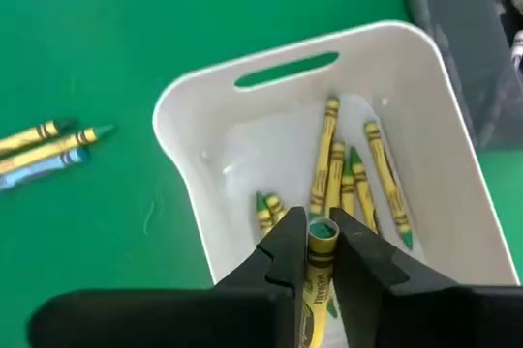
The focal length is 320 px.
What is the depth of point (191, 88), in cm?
14.5
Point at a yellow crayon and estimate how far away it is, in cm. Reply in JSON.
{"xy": [86, 136], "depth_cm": 20.9}
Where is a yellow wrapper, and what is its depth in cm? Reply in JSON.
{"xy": [44, 131], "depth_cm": 20.8}
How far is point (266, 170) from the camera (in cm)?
21.7
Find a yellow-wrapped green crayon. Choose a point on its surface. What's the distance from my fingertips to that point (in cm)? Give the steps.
Where the fingertips would meet: at (322, 225), depth ≈ 10.9 cm
Yellow-wrapped green crayon: at (373, 130), depth ≈ 21.8 cm
Ahead = object depth - fingertip depth = 21.8 - 10.9 = 10.9 cm
Right of the fingertips ≈ 4.6 cm
Down from the fingertips ≈ -4.7 cm
Straight-line distance = √(ahead² + right² + down²) = √(10.9² + 4.6² + (-4.7)²) = 12.7 cm
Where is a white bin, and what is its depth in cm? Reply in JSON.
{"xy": [237, 133], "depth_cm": 21.7}
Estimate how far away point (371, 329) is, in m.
0.07
